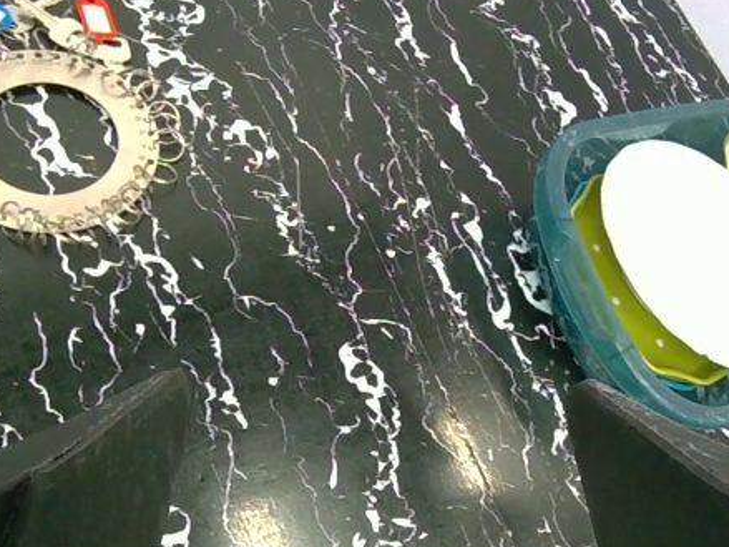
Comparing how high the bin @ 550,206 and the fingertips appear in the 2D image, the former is higher.
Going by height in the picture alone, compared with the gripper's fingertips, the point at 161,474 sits lower.
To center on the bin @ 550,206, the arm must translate right.
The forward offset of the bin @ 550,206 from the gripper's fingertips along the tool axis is 26.9 centimetres.
